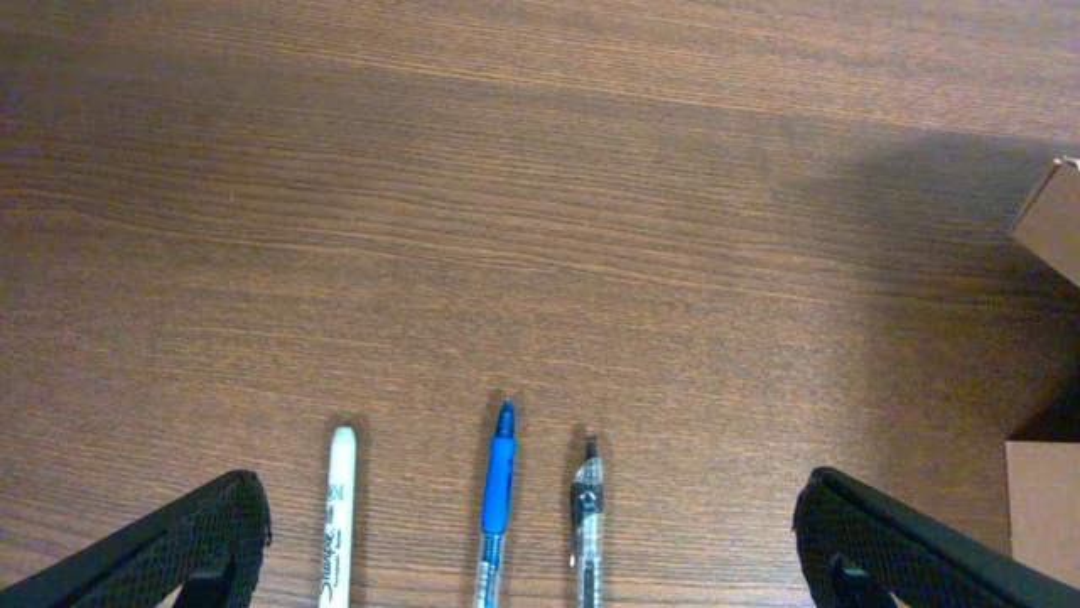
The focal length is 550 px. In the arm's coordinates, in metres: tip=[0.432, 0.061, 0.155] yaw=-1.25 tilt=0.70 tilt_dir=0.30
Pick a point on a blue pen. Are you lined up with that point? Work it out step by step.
Blue pen: pixel (498, 505)
Going straight down, the gripper lands at: (532, 465)
Offset right in the image: about -0.015 m
Offset up in the image: about -0.017 m
Image right, in the arm's axes = (cos(yaw), sin(yaw)) = (cos(-1.25), sin(-1.25)) = (0.315, -0.949)
Image up, in the arm's axes = (-sin(yaw), cos(yaw)) = (0.949, 0.315)
Move = offset right * image right + offset up * image up = -0.015 * (0.315, -0.949) + (-0.017) * (0.949, 0.315) = (-0.021, 0.009) m
New position = tip + move = (0.432, 0.061) + (-0.021, 0.009) = (0.411, 0.070) m
Distance to move = sqrt((-0.021)^2 + 0.009^2) = 0.023 m
Lined up (within 0.02 m)? 0.023 >= 0.02, so no
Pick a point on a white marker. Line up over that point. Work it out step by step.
White marker: pixel (340, 524)
Going straight down, the gripper lands at: (532, 465)
Offset right in the image: about -0.083 m
Offset up in the image: about -0.025 m
Image right, in the arm's axes = (cos(yaw), sin(yaw)) = (cos(-1.25), sin(-1.25)) = (0.315, -0.949)
Image up, in the arm's axes = (-sin(yaw), cos(yaw)) = (0.949, 0.315)
Move = offset right * image right + offset up * image up = -0.083 * (0.315, -0.949) + (-0.025) * (0.949, 0.315) = (-0.050, 0.071) m
New position = tip + move = (0.432, 0.061) + (-0.050, 0.071) = (0.382, 0.132) m
Distance to move = sqrt((-0.050)^2 + 0.071^2) = 0.087 m
Lined up already (within 0.02 m)? 0.087 >= 0.02, so no
